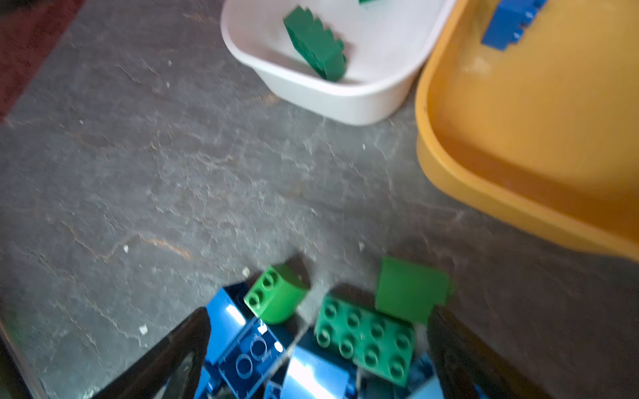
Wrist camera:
how far away is the spot at pixel column 161, row 32 from the camera in this shot
In millimetres, please.

295mm

How far off is the spot at pixel column 161, row 32 from the spot at pixel column 381, row 173? In millimetres, please.

334mm

i need the depth for the spot at pixel column 577, row 13
In millimetres, please.

173mm

